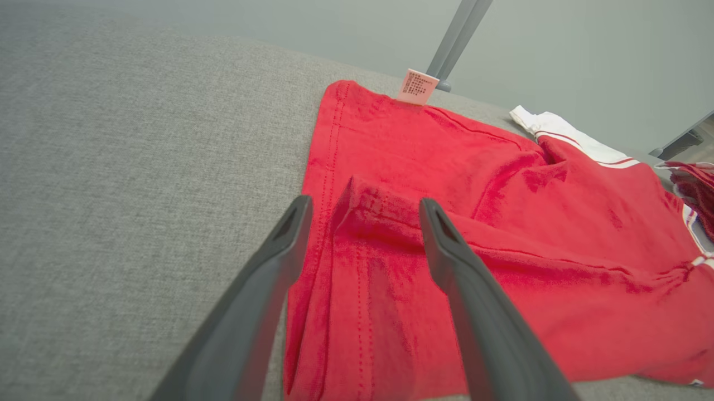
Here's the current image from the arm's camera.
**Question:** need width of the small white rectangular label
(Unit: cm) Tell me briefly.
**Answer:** 2 cm or so.

